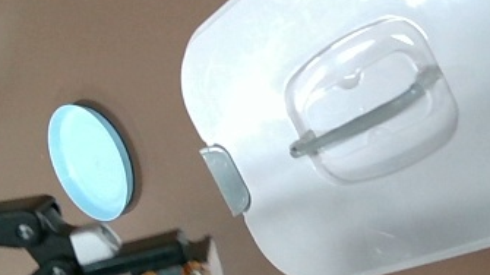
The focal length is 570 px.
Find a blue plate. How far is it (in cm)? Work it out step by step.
Location: (91, 158)
Endpoints: (63, 105), (118, 215)
Size in the image = √((118 - 63)² + (215 - 105)²) = 123 px
Physical size ≈ 18.2 cm
Depth = focal length · physical size / size in the image = 570 · 18.2 / 123 = 84.3 cm
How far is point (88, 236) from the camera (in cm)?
22.4
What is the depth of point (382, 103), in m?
0.382
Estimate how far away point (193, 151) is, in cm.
73.1
